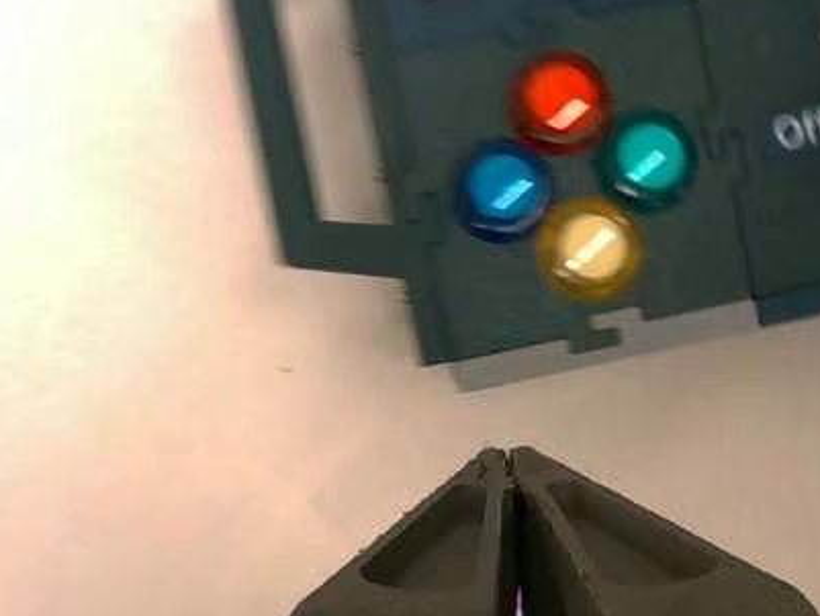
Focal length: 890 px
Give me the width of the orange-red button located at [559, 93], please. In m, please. 0.030
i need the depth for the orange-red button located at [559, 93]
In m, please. 0.277
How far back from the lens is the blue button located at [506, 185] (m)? 0.277
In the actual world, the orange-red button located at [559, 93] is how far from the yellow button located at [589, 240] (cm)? 4.7
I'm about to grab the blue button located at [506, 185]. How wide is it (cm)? 2.8
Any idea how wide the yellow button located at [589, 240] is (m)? 0.033
